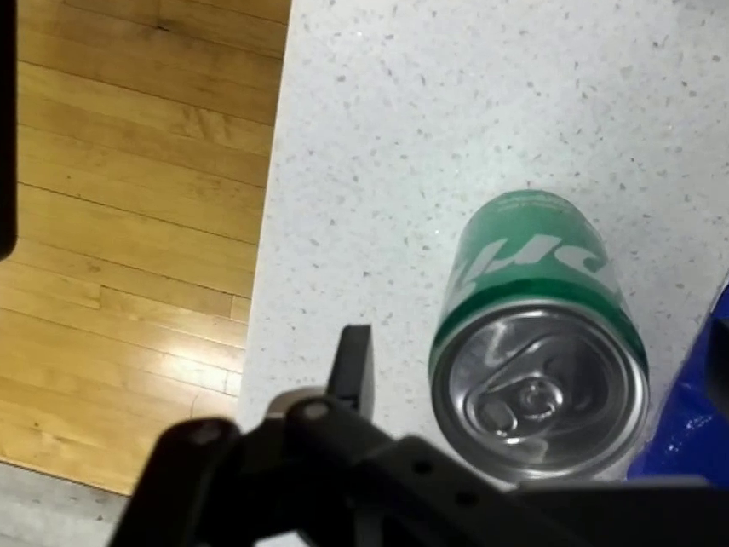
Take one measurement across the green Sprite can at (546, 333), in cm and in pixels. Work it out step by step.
Physical size ≈ 5.0 cm
Endpoints: (432, 343), (634, 326)
Size in the image = √((634 − 432)² + (343 − 326)²) = 203 px
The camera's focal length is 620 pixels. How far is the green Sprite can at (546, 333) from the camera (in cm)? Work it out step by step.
Depth = focal length × physical size / size in the image = 620 × 5.0 / 203 = 15.3 cm
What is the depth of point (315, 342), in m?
0.28
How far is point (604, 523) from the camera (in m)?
0.09
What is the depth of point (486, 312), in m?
0.15
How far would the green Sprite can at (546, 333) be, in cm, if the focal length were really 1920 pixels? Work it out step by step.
Depth = focal length × physical size / size in the image = 1920 × 5.0 / 203 = 47.3 cm
